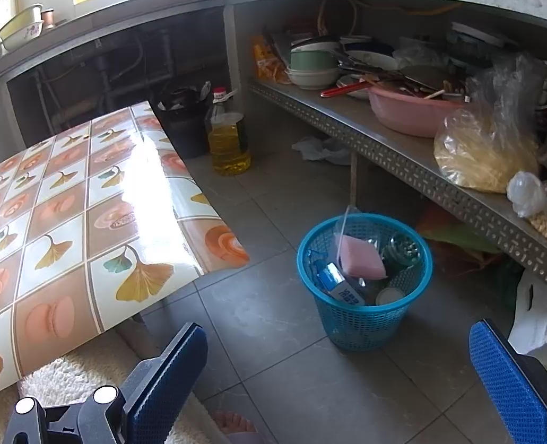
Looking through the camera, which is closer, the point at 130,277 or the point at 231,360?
the point at 130,277

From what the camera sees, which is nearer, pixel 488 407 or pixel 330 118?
pixel 488 407

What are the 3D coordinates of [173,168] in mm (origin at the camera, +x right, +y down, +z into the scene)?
(-125, -65, 388)

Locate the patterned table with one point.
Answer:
(45, 227)

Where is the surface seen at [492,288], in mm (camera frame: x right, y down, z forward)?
(540, 167, 670)

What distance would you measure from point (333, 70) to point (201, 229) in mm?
743

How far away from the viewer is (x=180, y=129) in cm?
129.7

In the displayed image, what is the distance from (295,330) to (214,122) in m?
0.81

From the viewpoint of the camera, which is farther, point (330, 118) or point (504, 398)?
point (330, 118)

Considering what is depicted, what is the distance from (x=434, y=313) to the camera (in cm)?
66.1

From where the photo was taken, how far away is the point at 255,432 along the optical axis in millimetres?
491

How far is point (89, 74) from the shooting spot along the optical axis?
1.29m

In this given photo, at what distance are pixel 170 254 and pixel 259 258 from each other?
25.09 inches

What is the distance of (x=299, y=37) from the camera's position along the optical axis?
3.428 ft

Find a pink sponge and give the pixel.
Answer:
(361, 257)

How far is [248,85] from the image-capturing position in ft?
3.71

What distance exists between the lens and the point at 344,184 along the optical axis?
3.632 ft

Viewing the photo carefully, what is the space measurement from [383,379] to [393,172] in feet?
1.35

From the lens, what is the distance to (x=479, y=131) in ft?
1.40

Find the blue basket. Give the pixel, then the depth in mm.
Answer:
[366, 312], 479 mm
